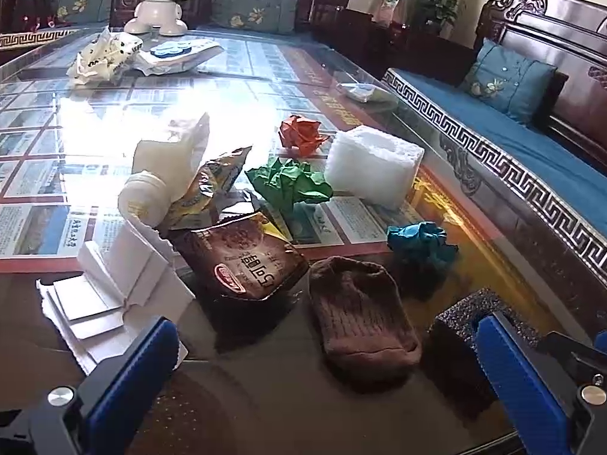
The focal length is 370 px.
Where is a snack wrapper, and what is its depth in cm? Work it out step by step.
Pixel: (248, 265)
Opposite edges: (196, 274), (293, 246)
Apparent span = √((293 − 196)² + (274 − 246)²) = 101 px
True span ≈ 6.5 cm
Distance = focal length × true span ÷ apparent span = 370 × 6.5 ÷ 101 = 23.8 cm
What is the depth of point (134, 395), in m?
0.076
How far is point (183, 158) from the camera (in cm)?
28.4
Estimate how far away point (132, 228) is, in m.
0.204
